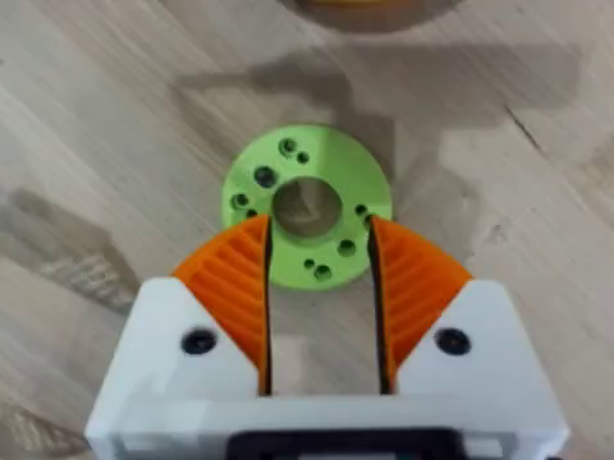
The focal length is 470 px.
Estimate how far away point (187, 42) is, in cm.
23.9
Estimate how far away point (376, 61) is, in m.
0.239
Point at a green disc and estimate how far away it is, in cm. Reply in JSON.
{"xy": [301, 151], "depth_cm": 23.5}
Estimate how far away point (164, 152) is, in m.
0.254
